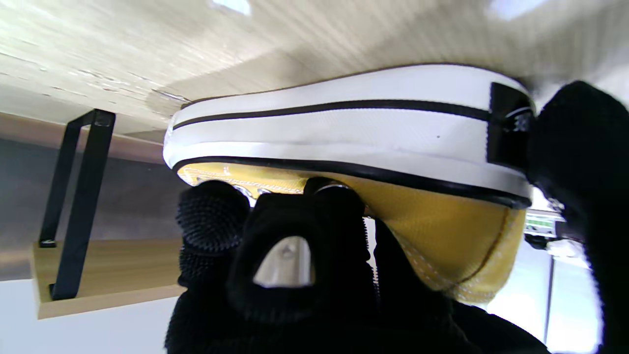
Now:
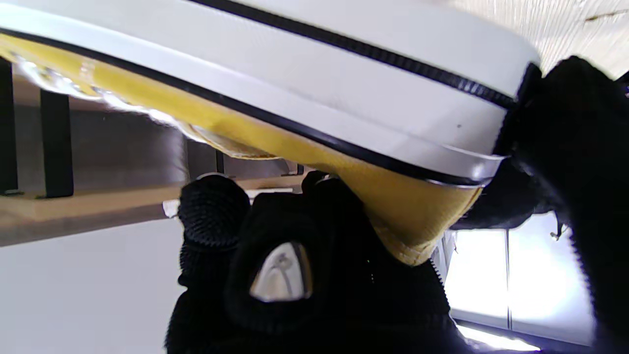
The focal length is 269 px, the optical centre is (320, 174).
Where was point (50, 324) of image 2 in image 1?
out of view
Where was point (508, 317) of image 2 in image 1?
out of view
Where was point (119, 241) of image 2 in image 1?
hidden
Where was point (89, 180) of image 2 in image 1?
[121, 223]
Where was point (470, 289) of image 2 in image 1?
out of view
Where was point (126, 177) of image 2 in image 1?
[153, 224]
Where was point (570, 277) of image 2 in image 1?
out of view
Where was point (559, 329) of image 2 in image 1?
out of view
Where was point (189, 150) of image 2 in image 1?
hidden
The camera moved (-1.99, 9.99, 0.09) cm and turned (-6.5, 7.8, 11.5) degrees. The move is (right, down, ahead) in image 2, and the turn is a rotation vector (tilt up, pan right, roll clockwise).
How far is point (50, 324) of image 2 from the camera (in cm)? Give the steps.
Match in image 1: out of view, so can't triangulate
Depth ≈ 35.2 cm
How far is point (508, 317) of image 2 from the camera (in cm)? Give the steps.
Match in image 1: out of view, so can't triangulate
Depth ≈ 297.2 cm
